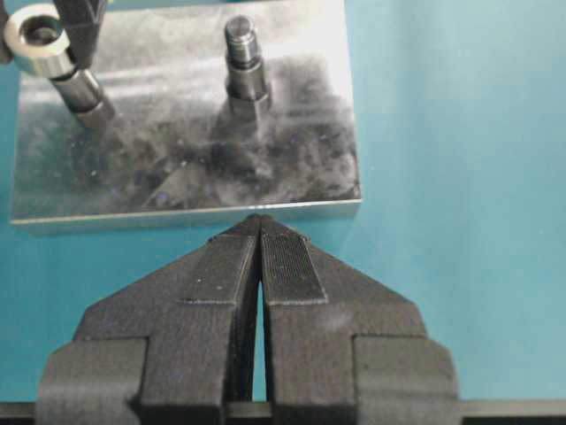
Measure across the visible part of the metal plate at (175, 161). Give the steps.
True size ~ 14.6 cm
Edges: (20, 125), (352, 105)
Apparent size = sqrt((352 - 20)**2 + (125 - 105)**2) = 333 px
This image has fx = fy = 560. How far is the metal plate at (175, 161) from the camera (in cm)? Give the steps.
Distance = focal length * true size / apparent size = 560 * 14.6 / 333 = 24.6 cm
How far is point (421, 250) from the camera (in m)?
0.246
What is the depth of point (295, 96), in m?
0.246
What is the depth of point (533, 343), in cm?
23.3
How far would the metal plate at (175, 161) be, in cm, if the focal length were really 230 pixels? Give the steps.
Distance = focal length * true size / apparent size = 230 * 14.6 / 333 = 10.1 cm
